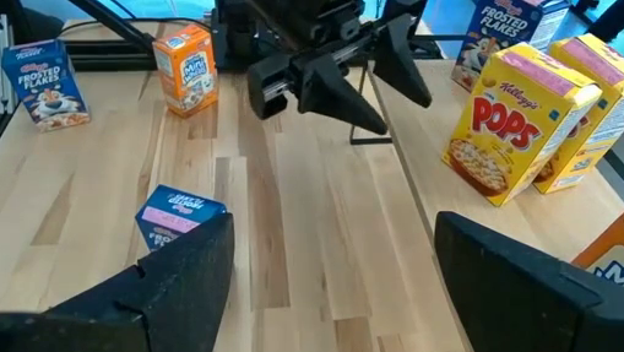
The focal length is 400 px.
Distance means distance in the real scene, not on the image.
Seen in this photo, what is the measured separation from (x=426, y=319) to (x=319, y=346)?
0.123 m

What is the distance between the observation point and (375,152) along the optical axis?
1.997 feet

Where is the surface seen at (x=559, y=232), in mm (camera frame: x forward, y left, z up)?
(352, -216, -49)

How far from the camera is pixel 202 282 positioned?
0.082m

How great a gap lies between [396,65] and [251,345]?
30.9 centimetres

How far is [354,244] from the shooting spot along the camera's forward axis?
500 mm

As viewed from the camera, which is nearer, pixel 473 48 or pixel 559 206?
pixel 559 206

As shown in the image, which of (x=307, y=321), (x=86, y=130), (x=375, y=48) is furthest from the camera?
(x=86, y=130)

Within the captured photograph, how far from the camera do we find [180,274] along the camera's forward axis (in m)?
0.072

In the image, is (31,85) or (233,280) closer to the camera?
(233,280)

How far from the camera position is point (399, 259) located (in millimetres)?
492

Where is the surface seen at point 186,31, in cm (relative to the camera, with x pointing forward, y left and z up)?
(56.4, 18.3, 21.1)

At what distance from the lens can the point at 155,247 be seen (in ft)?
1.293

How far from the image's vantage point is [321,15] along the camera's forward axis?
31.8cm

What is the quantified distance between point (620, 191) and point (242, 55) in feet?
6.095

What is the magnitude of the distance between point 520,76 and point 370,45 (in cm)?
12.5

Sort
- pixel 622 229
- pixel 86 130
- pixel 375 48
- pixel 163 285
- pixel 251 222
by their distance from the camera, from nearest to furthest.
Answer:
pixel 163 285
pixel 622 229
pixel 375 48
pixel 251 222
pixel 86 130

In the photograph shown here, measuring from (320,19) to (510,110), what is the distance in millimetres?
170

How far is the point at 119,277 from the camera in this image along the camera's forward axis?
0.227 feet

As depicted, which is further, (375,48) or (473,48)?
(473,48)

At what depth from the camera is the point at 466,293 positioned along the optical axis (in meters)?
0.091

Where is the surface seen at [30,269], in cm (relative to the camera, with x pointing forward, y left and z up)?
(44.4, 32.2, -10.6)

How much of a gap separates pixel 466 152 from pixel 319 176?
0.239m
